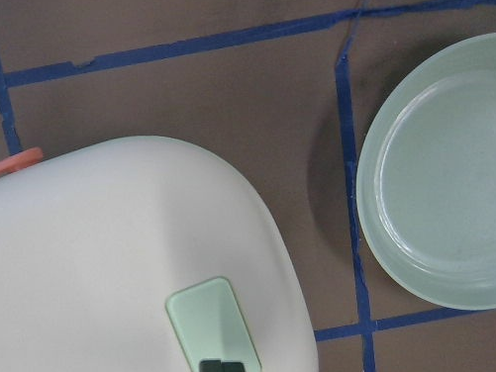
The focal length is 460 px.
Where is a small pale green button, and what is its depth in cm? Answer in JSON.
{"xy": [203, 312], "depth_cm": 17.1}
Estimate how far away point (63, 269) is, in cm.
17.0
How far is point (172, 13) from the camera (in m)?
0.318
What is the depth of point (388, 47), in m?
0.327
